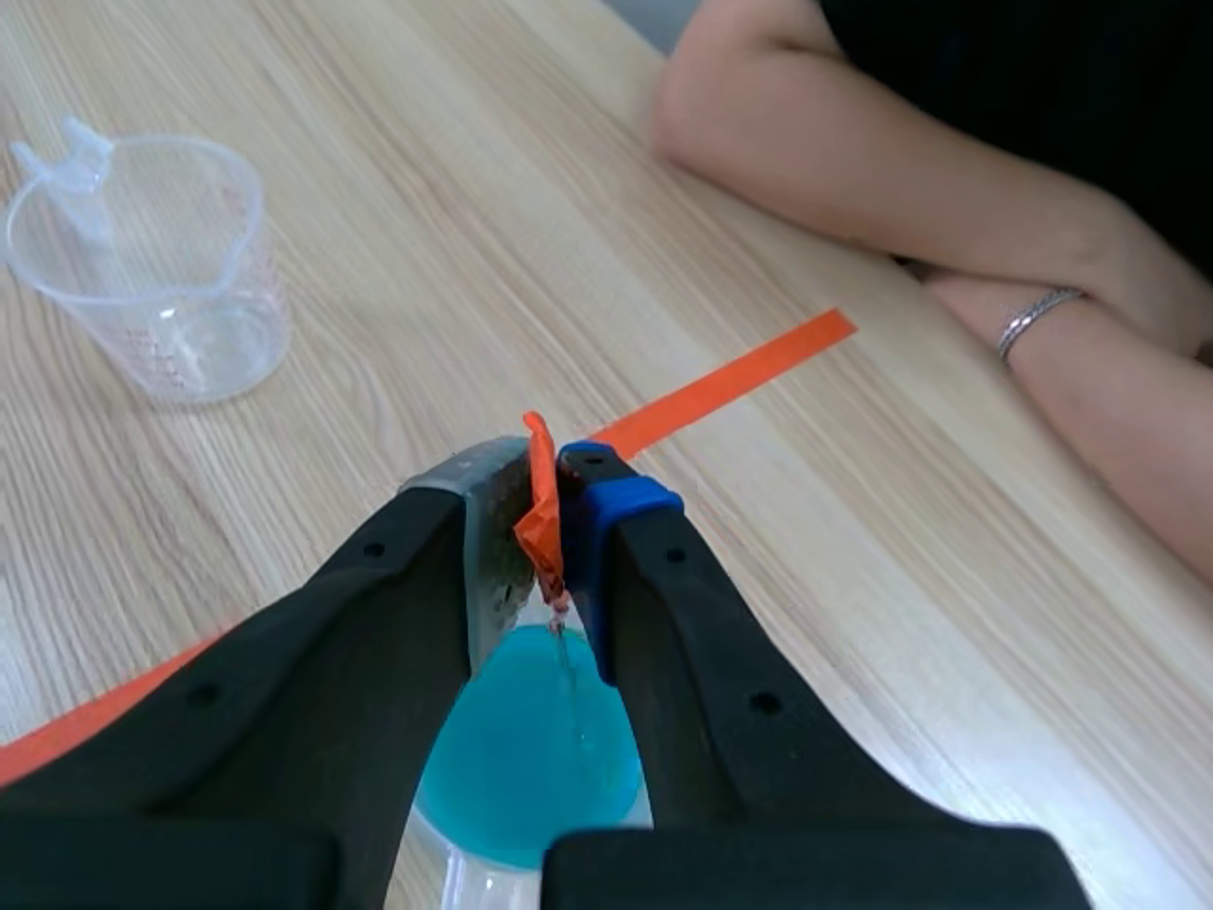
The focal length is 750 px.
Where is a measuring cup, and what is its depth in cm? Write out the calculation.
Position in the image: (137, 232)
Edges: (128, 374), (168, 135)
Apparent size = sqrt((168 - 128)**2 + (374 - 135)**2) = 242 px
Real size ~ 10.2 cm
Distance from the camera = focal length * real size / apparent size = 750 * 10.2 / 242 = 31.6 cm
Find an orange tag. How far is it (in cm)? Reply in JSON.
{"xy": [537, 531], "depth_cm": 11.0}
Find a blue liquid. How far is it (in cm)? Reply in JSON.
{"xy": [524, 768], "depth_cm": 26.5}
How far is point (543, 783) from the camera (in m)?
0.263
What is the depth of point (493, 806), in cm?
25.5
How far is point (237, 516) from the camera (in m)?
0.317
